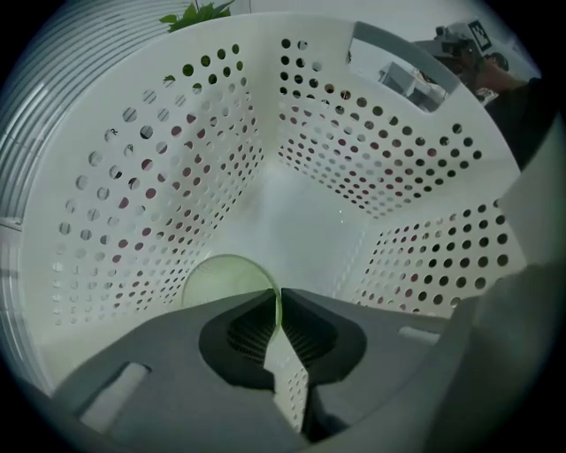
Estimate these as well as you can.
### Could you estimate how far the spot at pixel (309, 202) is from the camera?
~20.9 centimeters

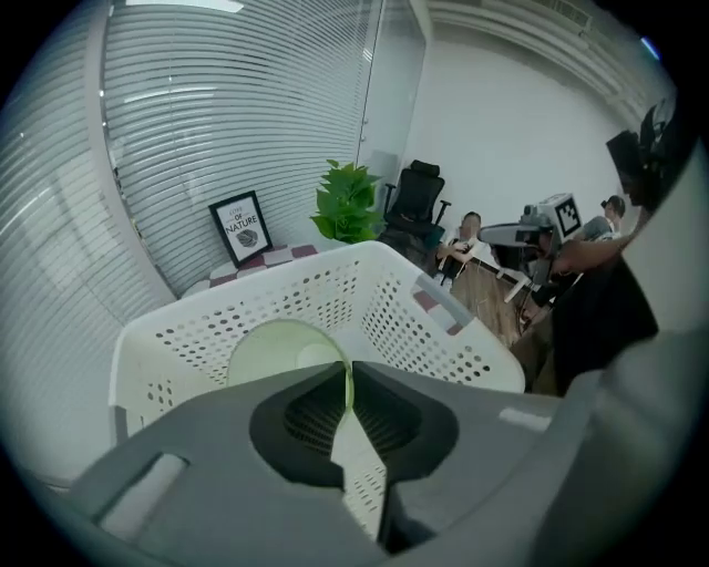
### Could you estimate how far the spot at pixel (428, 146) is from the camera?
~154.4 centimeters

